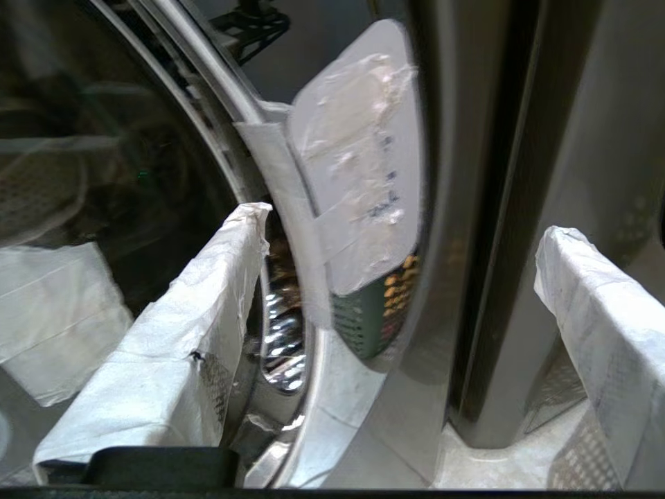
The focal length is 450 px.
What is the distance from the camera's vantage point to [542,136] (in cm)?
24.6

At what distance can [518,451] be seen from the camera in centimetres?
62.0

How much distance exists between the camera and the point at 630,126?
9.88 inches

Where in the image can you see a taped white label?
(354,160)

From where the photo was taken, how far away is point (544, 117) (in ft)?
0.778

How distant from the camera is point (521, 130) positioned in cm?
24.6

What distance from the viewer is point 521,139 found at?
25.0cm
